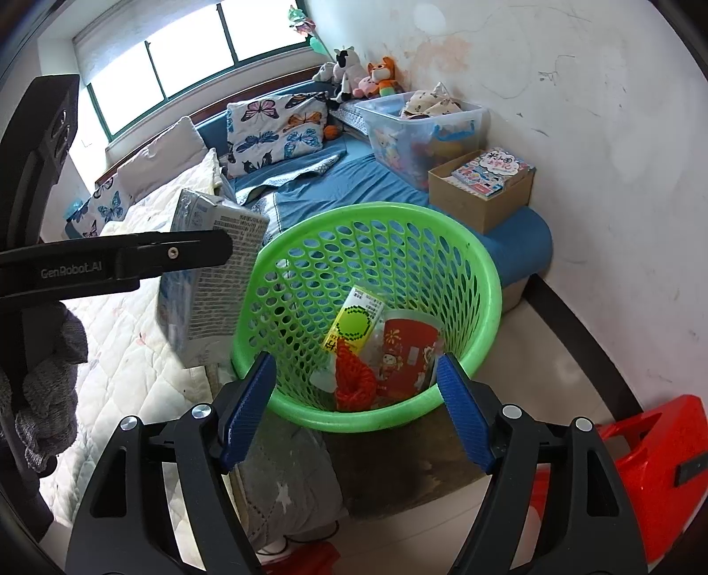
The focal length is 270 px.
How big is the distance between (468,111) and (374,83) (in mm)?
677

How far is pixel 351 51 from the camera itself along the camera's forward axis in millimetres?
1072

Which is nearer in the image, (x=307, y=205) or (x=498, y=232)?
(x=498, y=232)

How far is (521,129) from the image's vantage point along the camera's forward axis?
22.92 inches

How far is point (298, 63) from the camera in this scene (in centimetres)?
161.2

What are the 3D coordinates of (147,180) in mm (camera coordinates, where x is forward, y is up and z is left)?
(1171, 619, 1234)

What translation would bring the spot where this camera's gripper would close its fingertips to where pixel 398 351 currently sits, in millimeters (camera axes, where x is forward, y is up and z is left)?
(205, -46, -52)

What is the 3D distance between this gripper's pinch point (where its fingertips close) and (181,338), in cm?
10.4

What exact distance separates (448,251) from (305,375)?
0.810 feet

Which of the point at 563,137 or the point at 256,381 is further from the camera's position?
the point at 563,137

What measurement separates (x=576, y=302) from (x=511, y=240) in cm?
31.8

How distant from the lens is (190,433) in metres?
0.061

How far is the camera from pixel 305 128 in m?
1.274

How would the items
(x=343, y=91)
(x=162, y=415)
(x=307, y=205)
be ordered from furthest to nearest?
(x=343, y=91), (x=307, y=205), (x=162, y=415)

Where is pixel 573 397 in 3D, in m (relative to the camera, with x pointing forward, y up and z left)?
(0.614, -0.362, -0.698)

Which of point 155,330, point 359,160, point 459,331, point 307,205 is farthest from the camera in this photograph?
point 359,160

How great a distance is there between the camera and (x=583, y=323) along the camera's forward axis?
61.9 centimetres

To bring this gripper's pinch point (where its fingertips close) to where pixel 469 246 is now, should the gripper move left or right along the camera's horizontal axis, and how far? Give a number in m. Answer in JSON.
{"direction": "right", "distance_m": 0.114}

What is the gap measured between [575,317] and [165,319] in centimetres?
96.2

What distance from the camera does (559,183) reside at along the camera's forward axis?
546 millimetres

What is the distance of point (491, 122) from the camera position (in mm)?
679

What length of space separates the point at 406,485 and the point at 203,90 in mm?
2535

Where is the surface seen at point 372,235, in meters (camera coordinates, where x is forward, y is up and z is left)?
(0.355, 0.066, -0.021)

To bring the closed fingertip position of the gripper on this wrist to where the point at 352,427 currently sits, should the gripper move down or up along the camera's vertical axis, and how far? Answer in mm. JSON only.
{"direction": "down", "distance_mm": 60}

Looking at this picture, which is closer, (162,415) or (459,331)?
(162,415)

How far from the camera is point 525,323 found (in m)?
0.825

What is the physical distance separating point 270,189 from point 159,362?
0.991 meters
